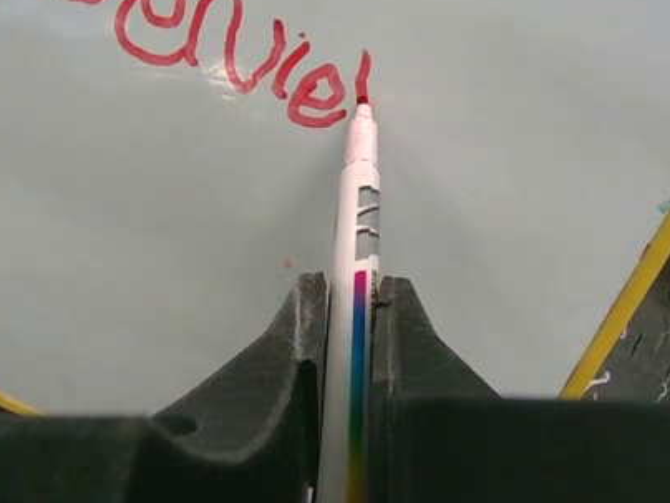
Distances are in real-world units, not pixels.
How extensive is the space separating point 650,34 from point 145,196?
0.157 metres

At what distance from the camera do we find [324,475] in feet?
0.314

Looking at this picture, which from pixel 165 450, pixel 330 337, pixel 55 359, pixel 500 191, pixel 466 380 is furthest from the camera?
pixel 55 359

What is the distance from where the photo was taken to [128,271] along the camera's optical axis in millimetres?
252

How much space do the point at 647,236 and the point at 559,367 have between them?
0.051 meters

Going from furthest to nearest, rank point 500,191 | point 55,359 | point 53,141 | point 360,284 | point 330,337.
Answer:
1. point 55,359
2. point 53,141
3. point 500,191
4. point 360,284
5. point 330,337

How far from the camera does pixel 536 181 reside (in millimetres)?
188

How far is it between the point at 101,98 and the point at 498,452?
0.212 m

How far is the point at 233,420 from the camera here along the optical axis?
7.8cm

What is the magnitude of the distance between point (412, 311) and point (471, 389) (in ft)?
0.119

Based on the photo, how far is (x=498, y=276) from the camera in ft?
0.673

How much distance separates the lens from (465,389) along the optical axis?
3.29 inches

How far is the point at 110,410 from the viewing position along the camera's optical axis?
0.954ft

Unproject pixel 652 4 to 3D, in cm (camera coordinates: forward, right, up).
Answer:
(15.7, 7.4, 5.7)

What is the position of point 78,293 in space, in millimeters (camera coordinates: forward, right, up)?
(265, -91, -14)

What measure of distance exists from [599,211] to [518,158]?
26mm

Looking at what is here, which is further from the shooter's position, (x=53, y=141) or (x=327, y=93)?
(x=53, y=141)

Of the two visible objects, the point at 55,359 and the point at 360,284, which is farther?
the point at 55,359

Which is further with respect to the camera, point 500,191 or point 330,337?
point 500,191

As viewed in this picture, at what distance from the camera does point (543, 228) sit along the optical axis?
0.635 feet

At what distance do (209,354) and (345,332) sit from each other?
0.138 meters

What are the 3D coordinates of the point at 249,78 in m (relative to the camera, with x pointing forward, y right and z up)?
(0.202, -0.024, 0.048)

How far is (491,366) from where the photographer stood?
221 mm
